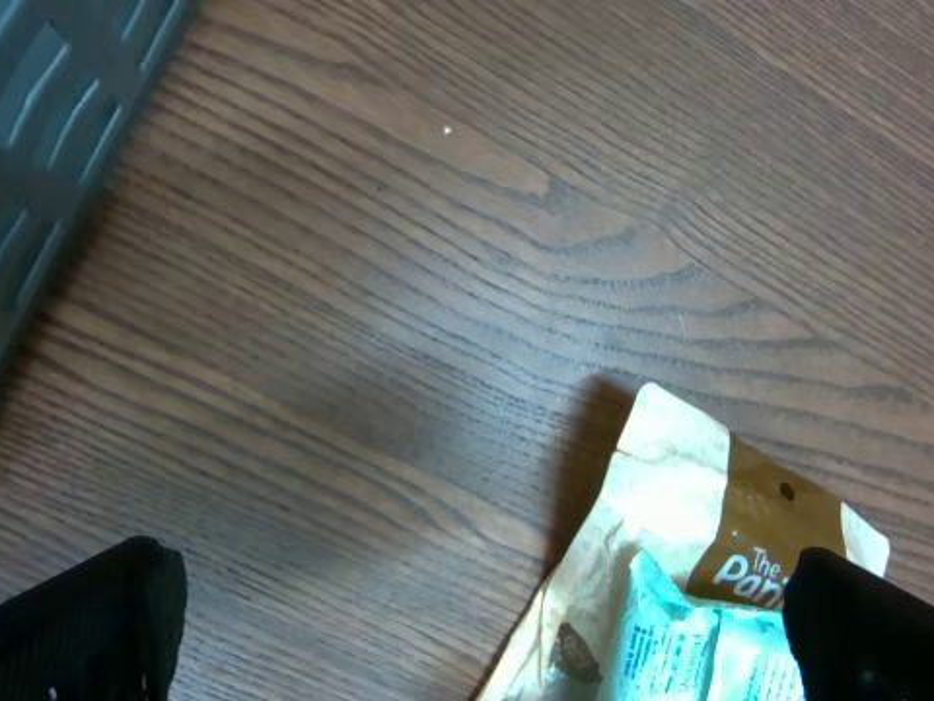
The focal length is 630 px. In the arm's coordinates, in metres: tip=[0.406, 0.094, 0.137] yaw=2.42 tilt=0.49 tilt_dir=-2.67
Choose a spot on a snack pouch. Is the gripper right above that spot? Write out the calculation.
Snack pouch: pixel (699, 505)
Going straight down, the gripper lands at: (402, 438)
Gap right in the image: about 0.099 m
Gap up in the image: about -0.019 m
Image right, in the arm's axes = (cos(yaw), sin(yaw)) = (cos(2.42), sin(2.42)) = (-0.751, 0.661)
Image up, in the arm's axes = (-sin(yaw), cos(yaw)) = (-0.661, -0.751)
Move = gap right * image right + gap up * image up = 0.099 * (-0.751, 0.661) + (-0.019) * (-0.661, -0.751) = (-0.062, 0.080) m
New position = tip + move = (0.406, 0.094) + (-0.062, 0.080) = (0.344, 0.174) m
Distance to move = sqrt((-0.062)^2 + 0.080^2) = 0.101 m
Lined up (within 0.02 m)? 0.101 >= 0.02, so no
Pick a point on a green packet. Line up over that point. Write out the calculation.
Green packet: pixel (699, 651)
Going straight down, the gripper lands at: (402, 438)
Gap right in the image: about 0.089 m
Gap up in the image: about -0.060 m
Image right, in the arm's axes = (cos(yaw), sin(yaw)) = (cos(2.42), sin(2.42)) = (-0.751, 0.661)
Image up, in the arm's axes = (-sin(yaw), cos(yaw)) = (-0.661, -0.751)
Move = gap right * image right + gap up * image up = 0.089 * (-0.751, 0.661) + (-0.060) * (-0.661, -0.751) = (-0.027, 0.104) m
New position = tip + move = (0.406, 0.094) + (-0.027, 0.104) = (0.379, 0.198) m
Distance to move = sqrt((-0.027)^2 + 0.104^2) = 0.107 m
Lined up before the move (within 0.02 m)? 0.107 >= 0.02, so no
